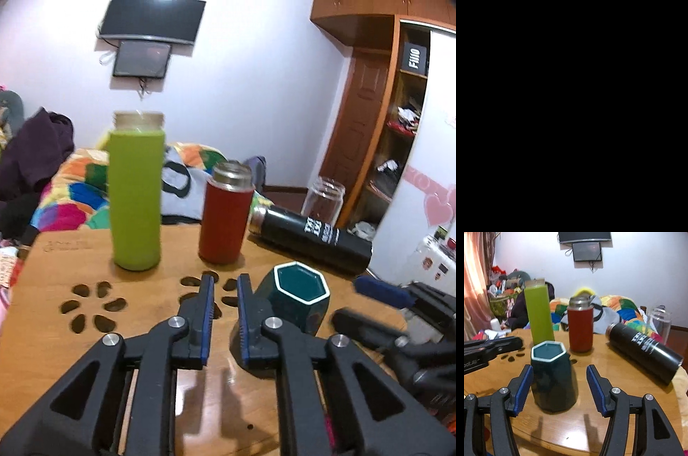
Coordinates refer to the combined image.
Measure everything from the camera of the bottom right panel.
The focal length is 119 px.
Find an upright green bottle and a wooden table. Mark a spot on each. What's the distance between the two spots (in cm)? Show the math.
Upright green bottle: at (540, 314), depth ≈ 29.7 cm
Wooden table: at (595, 431), depth ≈ 11.8 cm
Offset in the image plane ≈ 21.0 cm
Depth offset = 29.7 − 11.8 = 17.9 cm
Total distance = √(offset in the image plane² + depth offset²) = √(21.0² + 17.9²) = 27.6 cm
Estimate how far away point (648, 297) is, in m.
1.346
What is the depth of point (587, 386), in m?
0.194
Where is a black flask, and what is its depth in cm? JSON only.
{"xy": [645, 348], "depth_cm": 18.7}
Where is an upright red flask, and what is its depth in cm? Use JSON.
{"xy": [580, 329], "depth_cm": 26.2}
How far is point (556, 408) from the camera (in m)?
0.151
